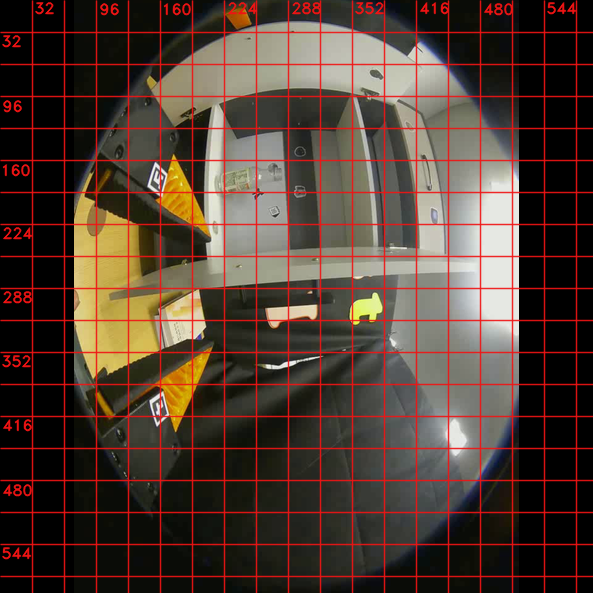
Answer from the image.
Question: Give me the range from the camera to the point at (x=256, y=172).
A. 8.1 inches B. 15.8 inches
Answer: B. 15.8 inches

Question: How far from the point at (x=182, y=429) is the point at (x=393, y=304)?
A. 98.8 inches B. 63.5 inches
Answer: B. 63.5 inches

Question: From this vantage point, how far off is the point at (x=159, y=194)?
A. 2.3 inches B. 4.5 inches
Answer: A. 2.3 inches

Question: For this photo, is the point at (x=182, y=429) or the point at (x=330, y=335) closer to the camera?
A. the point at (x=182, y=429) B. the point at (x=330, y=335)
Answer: A. the point at (x=182, y=429)

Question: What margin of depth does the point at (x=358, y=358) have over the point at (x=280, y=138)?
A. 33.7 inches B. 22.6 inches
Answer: B. 22.6 inches

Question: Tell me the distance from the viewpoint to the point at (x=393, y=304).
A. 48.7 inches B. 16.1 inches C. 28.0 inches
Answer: A. 48.7 inches

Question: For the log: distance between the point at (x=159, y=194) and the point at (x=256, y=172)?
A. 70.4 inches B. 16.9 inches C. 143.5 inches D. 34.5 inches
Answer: B. 16.9 inches

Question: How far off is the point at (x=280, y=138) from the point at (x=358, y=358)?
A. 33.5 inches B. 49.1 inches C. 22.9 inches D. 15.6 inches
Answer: B. 49.1 inches

